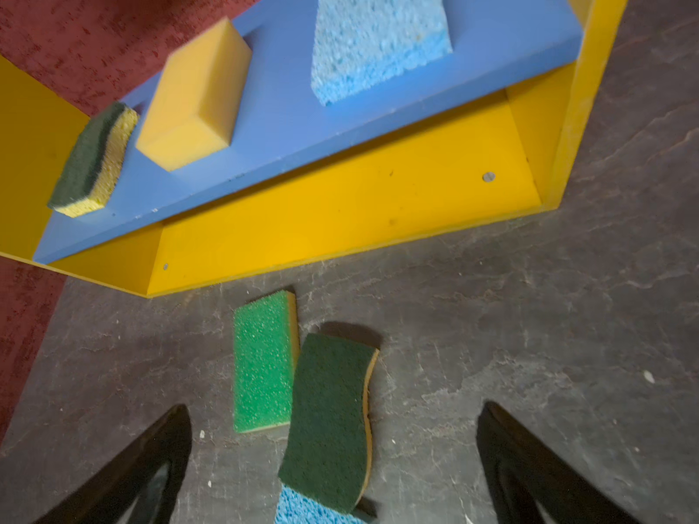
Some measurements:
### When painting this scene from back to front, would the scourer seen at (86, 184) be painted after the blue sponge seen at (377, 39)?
no

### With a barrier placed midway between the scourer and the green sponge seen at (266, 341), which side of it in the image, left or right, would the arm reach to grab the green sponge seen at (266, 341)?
right

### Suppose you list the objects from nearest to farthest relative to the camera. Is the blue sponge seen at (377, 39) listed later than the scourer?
no

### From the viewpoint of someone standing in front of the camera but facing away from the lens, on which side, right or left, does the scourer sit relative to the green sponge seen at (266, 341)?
left

